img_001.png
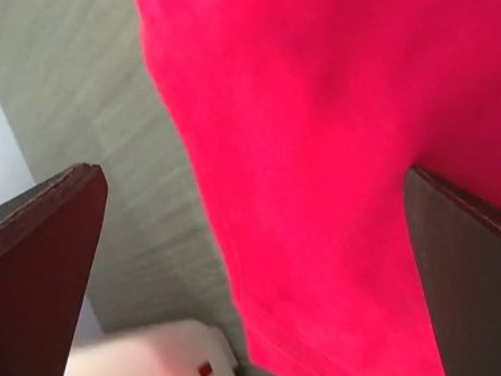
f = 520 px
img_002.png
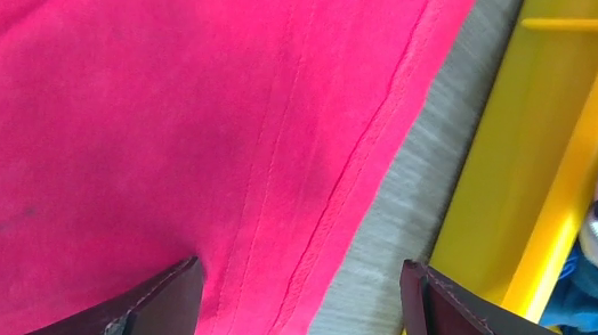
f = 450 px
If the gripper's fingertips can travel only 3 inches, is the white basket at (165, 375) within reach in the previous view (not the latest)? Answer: No
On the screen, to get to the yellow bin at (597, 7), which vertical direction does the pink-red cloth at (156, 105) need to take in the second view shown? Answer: Up
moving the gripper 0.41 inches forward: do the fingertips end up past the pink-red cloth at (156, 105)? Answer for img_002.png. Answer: No
